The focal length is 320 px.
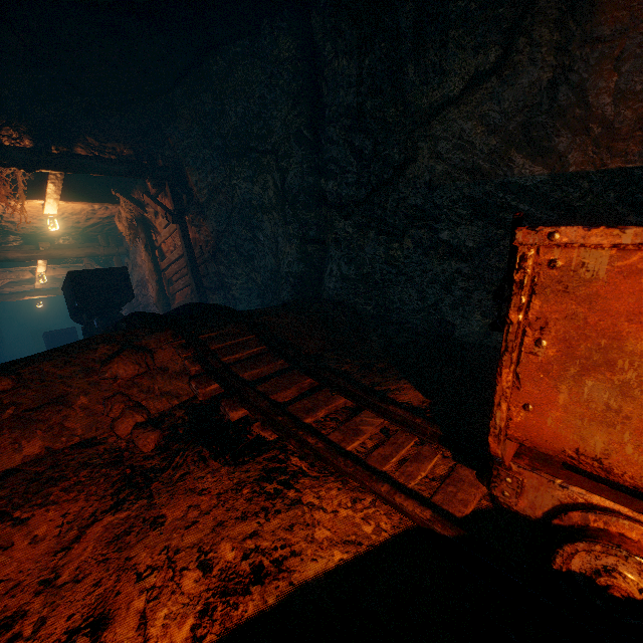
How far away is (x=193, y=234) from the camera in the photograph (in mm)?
8609

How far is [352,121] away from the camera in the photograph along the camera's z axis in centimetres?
447

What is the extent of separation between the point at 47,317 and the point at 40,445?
29.7m

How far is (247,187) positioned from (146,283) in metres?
7.55

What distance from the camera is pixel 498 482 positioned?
1.39m

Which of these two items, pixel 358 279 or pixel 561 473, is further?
pixel 358 279

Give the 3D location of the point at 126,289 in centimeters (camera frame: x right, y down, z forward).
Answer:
(-419, -68, 689)

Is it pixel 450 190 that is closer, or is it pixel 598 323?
pixel 598 323

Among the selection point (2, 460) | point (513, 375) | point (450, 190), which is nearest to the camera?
point (513, 375)

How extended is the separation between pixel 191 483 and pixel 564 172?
415 centimetres

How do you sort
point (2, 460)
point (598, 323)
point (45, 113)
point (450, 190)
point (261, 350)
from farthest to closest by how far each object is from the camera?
point (45, 113) > point (450, 190) > point (261, 350) > point (2, 460) > point (598, 323)

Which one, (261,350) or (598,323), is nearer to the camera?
(598,323)

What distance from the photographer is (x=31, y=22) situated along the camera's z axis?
421cm

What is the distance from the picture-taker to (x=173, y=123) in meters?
6.85

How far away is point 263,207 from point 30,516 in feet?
18.4

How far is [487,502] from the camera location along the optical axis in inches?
70.0

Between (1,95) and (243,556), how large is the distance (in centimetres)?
796

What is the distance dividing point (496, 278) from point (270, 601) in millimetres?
3908

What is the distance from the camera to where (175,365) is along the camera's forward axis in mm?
2914

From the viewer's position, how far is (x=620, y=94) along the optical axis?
2668 millimetres

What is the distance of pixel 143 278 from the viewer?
40.1ft

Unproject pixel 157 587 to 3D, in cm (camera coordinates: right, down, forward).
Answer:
(-66, 107, 129)

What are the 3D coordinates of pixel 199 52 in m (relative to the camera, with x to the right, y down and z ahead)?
(-2.08, -4.59, 5.49)
